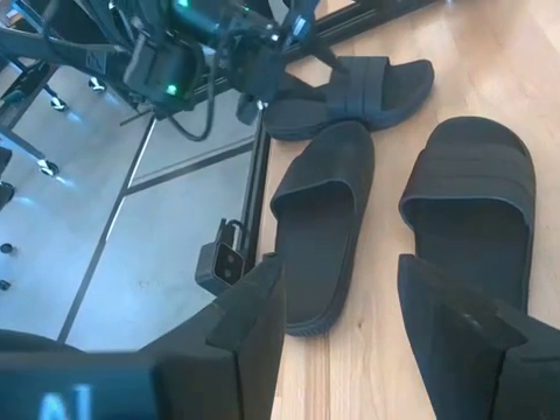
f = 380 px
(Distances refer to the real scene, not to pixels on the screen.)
Operator: How far would I have to move to get from pixel (x=246, y=314) to pixel (x=170, y=285) in a straight line? Reply in plain English.
Robot: It comes to 6.0 feet.
Operator: How far off is pixel (x=515, y=296) from whoever took this picture? Reply in plain English.
Robot: 0.9 feet or so.
Operator: farther from camera: pixel (x=128, y=274) or pixel (x=246, y=314)? Reply in plain English.
Robot: Pixel (x=128, y=274) lies farther out.
Operator: Quick one: pixel (x=60, y=308) or pixel (x=468, y=159), which is farther out from the camera? Reply in plain English.
Robot: Pixel (x=60, y=308) is further.
Operator: does the camera sit more than 4 feet from pixel (x=212, y=183)
Robot: Yes
Operator: Quick one: depth of pixel (x=170, y=285)? Reply in plain English.
Robot: About 5.9 feet.
Operator: In three-dimensional space, how far apart are pixel (x=212, y=183) and pixel (x=468, y=159)? Reply in plain English.
Robot: I get 6.1 feet.
